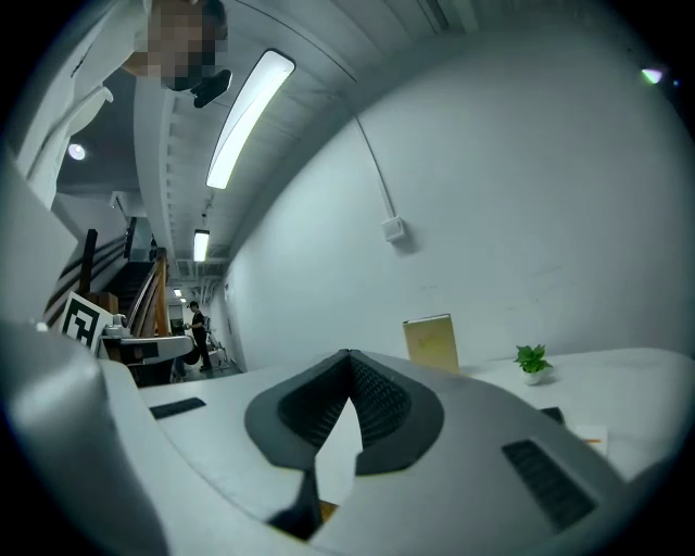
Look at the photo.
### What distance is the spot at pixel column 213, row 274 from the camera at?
3.716 m

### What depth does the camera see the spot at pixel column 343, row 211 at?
0.912 m

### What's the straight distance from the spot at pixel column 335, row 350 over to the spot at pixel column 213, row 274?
4.589 m

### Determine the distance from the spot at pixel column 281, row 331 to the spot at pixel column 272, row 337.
0.291 m

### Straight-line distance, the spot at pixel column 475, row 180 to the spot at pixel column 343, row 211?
0.666 m

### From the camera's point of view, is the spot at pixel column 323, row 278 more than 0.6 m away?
Yes

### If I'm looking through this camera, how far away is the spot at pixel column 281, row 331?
1.428 m

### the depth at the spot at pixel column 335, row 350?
0.966 m

